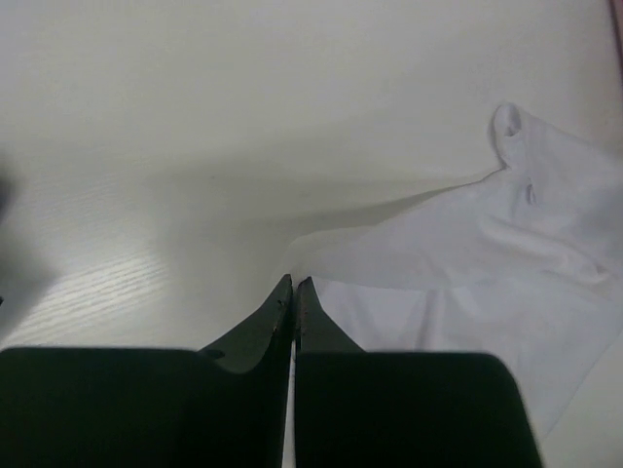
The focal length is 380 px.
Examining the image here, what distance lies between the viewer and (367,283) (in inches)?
13.25

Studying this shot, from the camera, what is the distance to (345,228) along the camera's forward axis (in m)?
0.337

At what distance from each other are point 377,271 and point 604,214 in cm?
30.7

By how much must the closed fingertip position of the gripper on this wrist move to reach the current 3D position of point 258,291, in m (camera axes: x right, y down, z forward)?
(-0.037, 0.027, 0.164)

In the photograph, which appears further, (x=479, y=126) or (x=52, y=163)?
(x=479, y=126)

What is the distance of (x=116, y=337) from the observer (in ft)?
0.921

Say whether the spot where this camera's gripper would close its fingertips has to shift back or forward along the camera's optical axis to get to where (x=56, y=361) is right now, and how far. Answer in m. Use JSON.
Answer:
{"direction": "back", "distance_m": 0.116}

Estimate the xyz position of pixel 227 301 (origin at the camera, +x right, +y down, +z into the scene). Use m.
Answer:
(-0.067, 0.051, 0.306)

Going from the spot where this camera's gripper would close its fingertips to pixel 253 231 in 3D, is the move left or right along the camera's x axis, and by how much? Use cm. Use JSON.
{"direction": "left", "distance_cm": 4.1}

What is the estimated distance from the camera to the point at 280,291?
0.126 m

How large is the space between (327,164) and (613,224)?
36.5 centimetres

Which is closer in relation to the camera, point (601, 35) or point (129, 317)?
point (129, 317)

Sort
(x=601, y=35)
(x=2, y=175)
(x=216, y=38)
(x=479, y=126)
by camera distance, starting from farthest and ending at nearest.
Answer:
1. (x=601, y=35)
2. (x=479, y=126)
3. (x=216, y=38)
4. (x=2, y=175)

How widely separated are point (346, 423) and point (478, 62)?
43.3 cm

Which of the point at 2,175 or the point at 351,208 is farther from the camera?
the point at 351,208

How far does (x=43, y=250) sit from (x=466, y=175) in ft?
1.204

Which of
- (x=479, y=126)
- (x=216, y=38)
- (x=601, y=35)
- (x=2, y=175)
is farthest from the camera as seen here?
(x=601, y=35)

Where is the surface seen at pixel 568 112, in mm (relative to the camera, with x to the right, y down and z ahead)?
(286, -139, 421)

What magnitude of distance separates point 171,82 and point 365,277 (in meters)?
0.222

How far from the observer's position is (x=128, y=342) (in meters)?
0.284

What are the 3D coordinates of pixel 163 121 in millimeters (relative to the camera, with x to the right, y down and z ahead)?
(-113, -88, 289)

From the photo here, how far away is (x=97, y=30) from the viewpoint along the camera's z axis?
275 millimetres

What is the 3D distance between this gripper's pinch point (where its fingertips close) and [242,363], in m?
0.110

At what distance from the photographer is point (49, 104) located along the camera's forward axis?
0.265 meters

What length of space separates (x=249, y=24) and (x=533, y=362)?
1.425 feet

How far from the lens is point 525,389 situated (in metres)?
0.405

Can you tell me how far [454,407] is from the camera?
0.102ft
